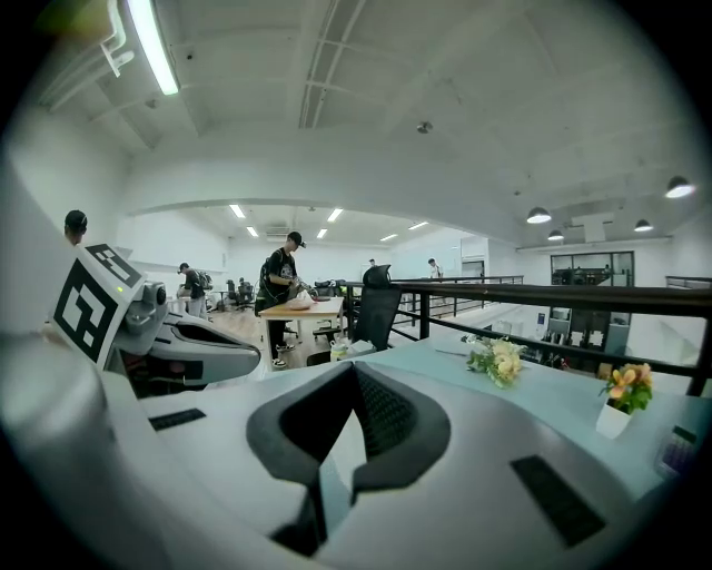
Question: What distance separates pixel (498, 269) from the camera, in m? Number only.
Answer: 4.14

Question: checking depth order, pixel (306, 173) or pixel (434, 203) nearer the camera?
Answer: pixel (306, 173)

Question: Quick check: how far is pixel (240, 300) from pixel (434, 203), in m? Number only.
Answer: 5.95

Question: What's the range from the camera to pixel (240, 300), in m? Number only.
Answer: 4.80

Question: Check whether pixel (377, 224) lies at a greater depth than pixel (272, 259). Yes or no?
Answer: Yes.

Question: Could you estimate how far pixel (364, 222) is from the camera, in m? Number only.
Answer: 5.23

